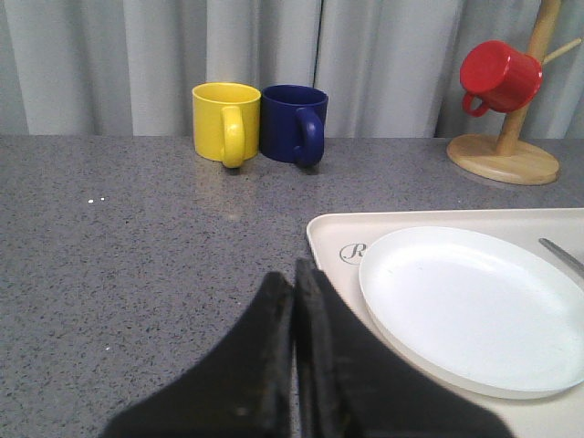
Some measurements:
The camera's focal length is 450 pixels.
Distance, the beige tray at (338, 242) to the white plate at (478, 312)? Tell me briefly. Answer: Between the beige tray at (338, 242) and the white plate at (478, 312), the distance is 13.9 centimeters.
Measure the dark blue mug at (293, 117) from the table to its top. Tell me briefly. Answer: In this pose, the height of the dark blue mug at (293, 117) is 8.0 centimeters.
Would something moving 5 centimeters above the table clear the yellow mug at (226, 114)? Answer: No.
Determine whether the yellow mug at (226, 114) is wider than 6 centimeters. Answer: Yes.
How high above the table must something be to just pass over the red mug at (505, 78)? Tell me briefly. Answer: The top of the red mug at (505, 78) is 16.1 centimeters above the table.
